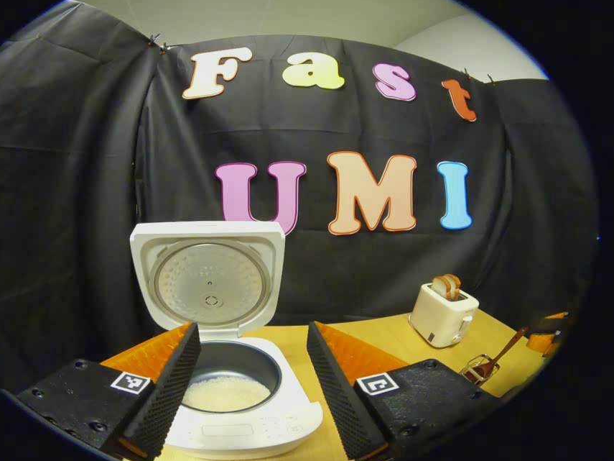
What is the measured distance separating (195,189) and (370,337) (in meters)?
0.807

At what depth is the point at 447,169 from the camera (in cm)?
73.0

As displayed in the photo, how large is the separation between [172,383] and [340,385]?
75mm

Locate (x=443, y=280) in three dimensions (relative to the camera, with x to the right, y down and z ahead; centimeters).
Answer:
(41.5, 16.3, 58.3)

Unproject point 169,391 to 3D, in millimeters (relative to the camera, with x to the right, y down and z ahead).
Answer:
(-53, 82, 63)

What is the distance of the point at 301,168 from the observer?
2.390 ft

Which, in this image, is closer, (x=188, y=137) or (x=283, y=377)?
(x=283, y=377)

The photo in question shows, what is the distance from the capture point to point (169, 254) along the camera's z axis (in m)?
0.286

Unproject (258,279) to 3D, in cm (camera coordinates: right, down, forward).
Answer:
(-7.5, 9.0, 35.7)

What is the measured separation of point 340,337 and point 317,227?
0.650 m

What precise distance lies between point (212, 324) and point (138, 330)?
1.683ft

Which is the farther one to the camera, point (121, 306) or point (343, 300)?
point (343, 300)

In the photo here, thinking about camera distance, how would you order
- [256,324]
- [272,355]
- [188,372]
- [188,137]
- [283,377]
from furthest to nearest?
1. [188,137]
2. [256,324]
3. [272,355]
4. [283,377]
5. [188,372]

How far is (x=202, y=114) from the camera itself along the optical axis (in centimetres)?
68.8

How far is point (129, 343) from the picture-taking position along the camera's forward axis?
0.531 m

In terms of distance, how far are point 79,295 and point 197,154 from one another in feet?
2.191

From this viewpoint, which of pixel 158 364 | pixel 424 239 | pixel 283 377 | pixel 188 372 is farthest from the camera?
pixel 424 239

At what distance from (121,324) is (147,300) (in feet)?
1.549

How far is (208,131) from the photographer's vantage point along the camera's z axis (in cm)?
70.3

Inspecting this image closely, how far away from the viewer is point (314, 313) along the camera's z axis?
0.819 m

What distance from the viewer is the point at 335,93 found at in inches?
27.70

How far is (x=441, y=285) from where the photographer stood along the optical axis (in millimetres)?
588
